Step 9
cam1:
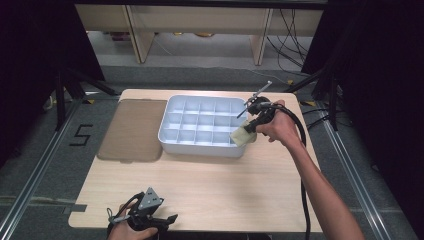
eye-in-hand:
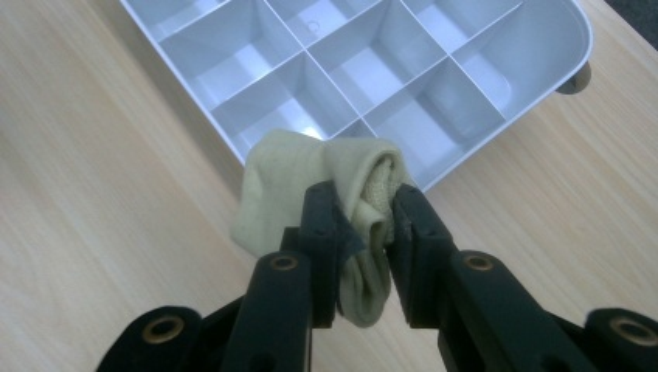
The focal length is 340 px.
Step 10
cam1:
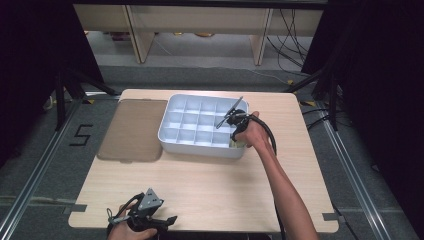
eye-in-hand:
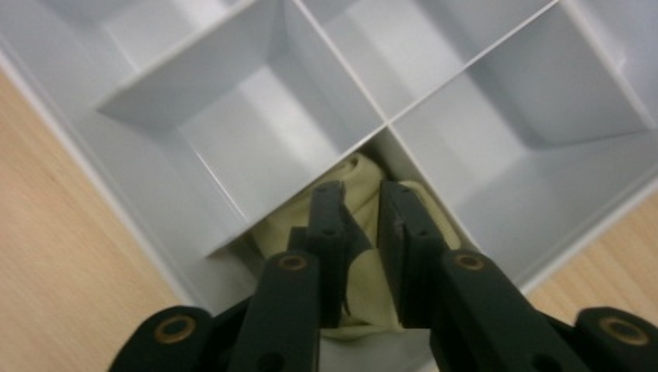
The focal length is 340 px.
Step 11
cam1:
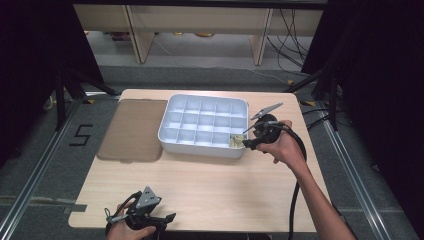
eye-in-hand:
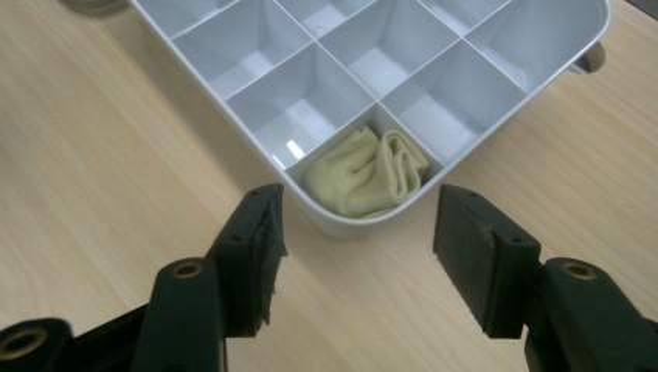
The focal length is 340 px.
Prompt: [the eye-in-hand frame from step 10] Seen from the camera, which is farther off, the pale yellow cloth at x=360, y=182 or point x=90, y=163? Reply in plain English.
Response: the pale yellow cloth at x=360, y=182

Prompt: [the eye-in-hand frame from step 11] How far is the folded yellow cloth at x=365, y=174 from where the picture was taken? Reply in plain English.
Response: I'd estimate 21.9 cm.

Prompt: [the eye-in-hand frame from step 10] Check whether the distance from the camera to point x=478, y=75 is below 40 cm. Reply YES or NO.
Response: YES.

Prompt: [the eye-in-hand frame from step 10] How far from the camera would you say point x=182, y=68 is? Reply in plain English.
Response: Roughly 12.5 cm.

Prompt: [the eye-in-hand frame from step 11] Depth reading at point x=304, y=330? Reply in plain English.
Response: 22.7 cm or so.

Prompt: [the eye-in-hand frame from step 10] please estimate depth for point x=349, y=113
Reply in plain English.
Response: Roughly 15.0 cm.

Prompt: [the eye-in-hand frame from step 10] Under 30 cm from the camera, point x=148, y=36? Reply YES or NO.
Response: YES.

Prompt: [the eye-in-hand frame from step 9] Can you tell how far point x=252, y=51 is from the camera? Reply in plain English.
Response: I'd estimate 28.7 cm.

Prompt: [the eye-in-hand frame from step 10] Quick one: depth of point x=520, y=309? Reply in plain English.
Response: Close to 6.0 cm.

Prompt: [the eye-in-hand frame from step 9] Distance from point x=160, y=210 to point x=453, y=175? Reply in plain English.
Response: About 23.9 cm apart.

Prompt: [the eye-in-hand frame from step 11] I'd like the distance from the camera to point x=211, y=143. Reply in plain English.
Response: About 26.6 cm.

